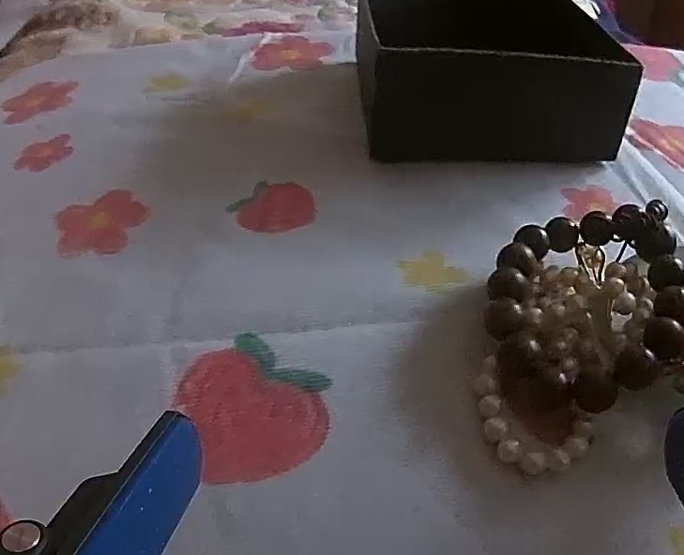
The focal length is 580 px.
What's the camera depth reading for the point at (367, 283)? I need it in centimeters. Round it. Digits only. 21
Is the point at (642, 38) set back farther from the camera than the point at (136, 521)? yes
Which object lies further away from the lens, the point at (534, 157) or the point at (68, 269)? point at (534, 157)
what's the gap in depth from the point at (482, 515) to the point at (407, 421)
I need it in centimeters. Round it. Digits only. 2
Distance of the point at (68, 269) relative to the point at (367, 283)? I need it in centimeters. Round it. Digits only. 12
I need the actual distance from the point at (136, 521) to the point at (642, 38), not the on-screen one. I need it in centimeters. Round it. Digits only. 209
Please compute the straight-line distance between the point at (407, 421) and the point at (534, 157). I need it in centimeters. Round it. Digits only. 16
